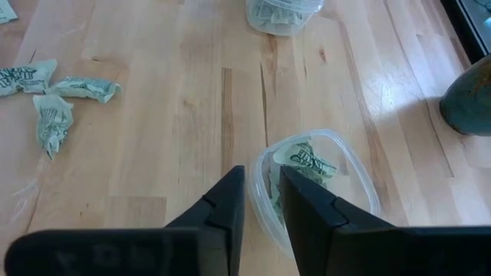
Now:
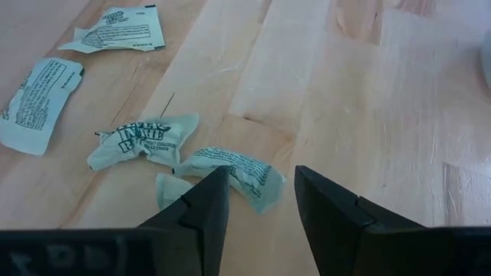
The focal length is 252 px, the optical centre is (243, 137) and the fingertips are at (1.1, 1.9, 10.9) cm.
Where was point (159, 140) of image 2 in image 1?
[31, 79]
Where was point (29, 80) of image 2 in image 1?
out of view
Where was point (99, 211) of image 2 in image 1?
out of view
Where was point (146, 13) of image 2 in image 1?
out of view
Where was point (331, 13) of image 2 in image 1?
out of view
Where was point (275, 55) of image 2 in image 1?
[110, 18]
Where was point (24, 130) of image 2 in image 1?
out of view
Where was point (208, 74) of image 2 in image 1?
[60, 35]
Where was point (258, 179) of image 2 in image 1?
[104, 89]
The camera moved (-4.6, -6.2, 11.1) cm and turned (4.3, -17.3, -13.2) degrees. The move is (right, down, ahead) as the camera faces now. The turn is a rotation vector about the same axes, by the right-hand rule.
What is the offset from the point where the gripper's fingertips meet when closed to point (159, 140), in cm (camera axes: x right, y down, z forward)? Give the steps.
In image 1: (31, 79)
Lens distortion: small
Corrected for the turn = (31, 79) rotated by (-4.3, 17.3, 13.2) degrees = (152, 76)
Parallax in y = 76 - 140 = -64 px
Pixels from centre = 76 - 137 = -61 px
Depth = (focal length · move down - pixels from centre · move ahead) / parallax = (252 · (-6.2) - (-61) · 11.1) / (-64) = (-1562.4 - (-677.1)) / (-64) = -885.3 / (-64) = 13.8 cm
Right of the camera = (x - centre x) · depth / focal length = (159 - 243) · 13.8 / 252 = -4.6 cm
Down from the camera = (y - centre y) · depth / focal length = (140 - 137) · 13.8 / 252 = 0.2 cm
From the fingertips = (right, down, depth) - fingertips = (-4.6, 0.2, 13.8) - (1.1, 1.9, 10.9) = (-5.7, -1.7, 2.9) cm
Between the fingers? no
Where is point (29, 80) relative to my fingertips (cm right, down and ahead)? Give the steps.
In image 1: out of view, so can't triangulate
Estimated depth ≈ 12.9 cm
Right of the camera ≈ -11.2 cm
Down from the camera ≈ -2.9 cm
From the fingertips = (right, down, depth) - fingertips = (-11.2, -2.9, 12.9) - (1.1, 1.9, 10.9) = (-12.3, -4.8, 2.0) cm
Between the fingers? no
